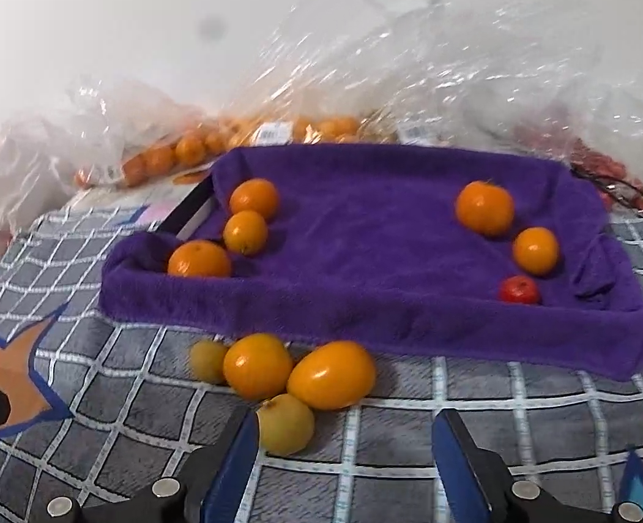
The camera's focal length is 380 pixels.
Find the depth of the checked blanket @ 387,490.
About 0.137 m.
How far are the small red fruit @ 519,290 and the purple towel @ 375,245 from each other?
About 0.106 m.
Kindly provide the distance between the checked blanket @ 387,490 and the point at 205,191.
About 0.276 m.
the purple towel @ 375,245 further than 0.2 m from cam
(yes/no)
Yes.
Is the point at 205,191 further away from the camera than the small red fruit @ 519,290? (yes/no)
Yes.
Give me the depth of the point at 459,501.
About 0.075 m.
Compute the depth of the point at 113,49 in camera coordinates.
About 0.456 m.
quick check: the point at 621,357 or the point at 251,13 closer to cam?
The point at 621,357.
